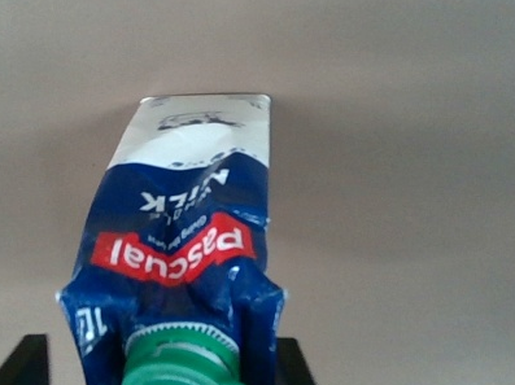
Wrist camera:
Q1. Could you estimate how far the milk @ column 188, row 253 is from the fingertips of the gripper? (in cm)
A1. 4.2

